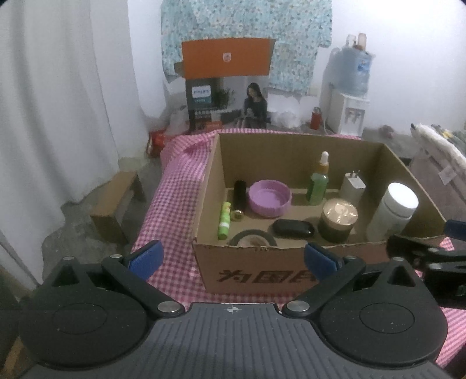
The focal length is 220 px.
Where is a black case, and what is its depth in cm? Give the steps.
Position in the image: (293, 229)
Edges: (292, 238), (294, 219)
Size in pixels = sqrt((294 - 292)^2 + (238 - 219)^2) = 19 px
Actual size: about 2.8 cm
Depth = focal length * actual size / size in pixels = 220 * 2.8 / 19 = 32.4 cm
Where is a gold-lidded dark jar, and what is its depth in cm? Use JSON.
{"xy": [338, 223], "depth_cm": 27.3}
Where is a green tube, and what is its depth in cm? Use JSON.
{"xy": [224, 221], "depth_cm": 31.8}
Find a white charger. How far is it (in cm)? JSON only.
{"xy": [353, 185], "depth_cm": 32.2}
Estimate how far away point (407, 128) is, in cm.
165.7
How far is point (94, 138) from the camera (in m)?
1.036
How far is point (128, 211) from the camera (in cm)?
95.9
